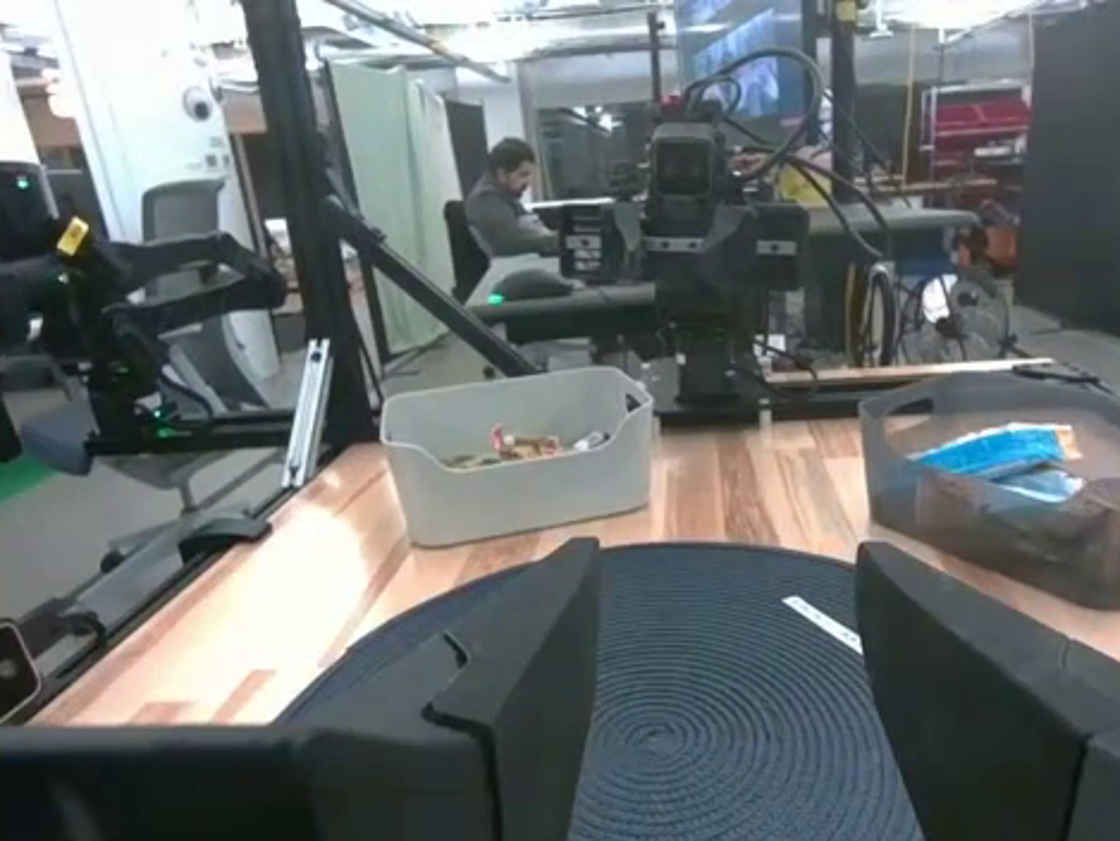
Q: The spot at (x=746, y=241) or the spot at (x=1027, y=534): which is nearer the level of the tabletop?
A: spot at (x=1027, y=534)
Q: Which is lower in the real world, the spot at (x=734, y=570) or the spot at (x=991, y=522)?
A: spot at (x=734, y=570)
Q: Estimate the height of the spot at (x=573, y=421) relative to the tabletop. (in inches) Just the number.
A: 1.4
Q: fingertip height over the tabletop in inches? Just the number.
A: 7.8
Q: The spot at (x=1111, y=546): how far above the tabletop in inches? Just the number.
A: 1.6
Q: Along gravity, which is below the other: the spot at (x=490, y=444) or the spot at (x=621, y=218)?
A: spot at (x=490, y=444)
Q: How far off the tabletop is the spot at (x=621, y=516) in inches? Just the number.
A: 0.0
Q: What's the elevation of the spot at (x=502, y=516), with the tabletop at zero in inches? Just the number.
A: 0.6
